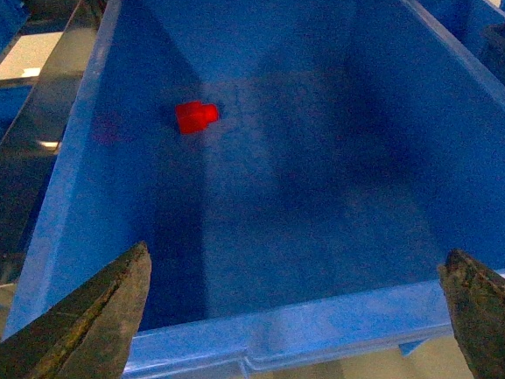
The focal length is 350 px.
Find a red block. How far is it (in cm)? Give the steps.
Location: (195, 117)
Opposite edges: (177, 121), (217, 111)
Apparent size = √((217 − 177)² + (121 − 111)²) = 41 px
True size ≈ 6.1 cm
Depth = focal length × true size ÷ apparent size = 350 × 6.1 ÷ 41 = 52.1 cm
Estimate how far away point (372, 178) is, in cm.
44.0
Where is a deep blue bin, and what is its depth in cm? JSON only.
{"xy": [327, 326], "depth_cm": 16.4}
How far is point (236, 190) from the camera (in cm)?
43.8
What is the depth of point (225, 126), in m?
0.515
